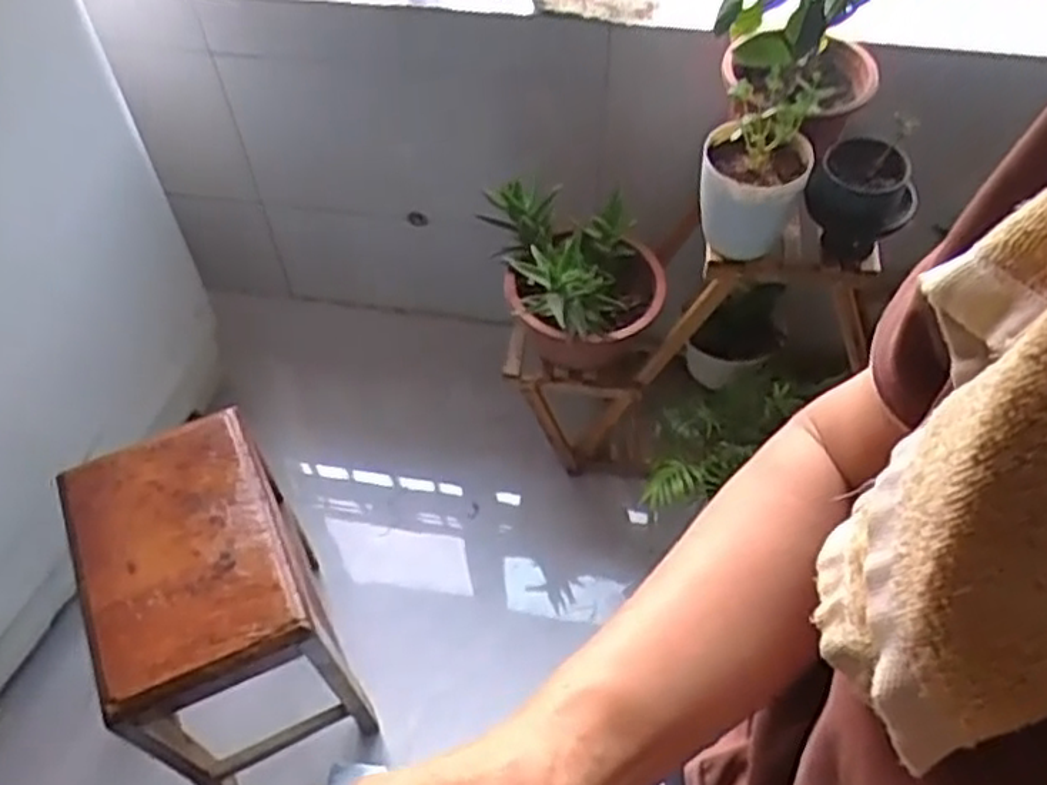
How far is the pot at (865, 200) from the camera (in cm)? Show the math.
Endpoints: (856, 136), (856, 263)
Physical span ≈ 16.5 cm
Span in the image = 263 - 136 = 127 px
Focal length ≈ 910 px
Depth = focal length · physical span / span in the image = 910 · 16.5 / 127 = 118.2 cm
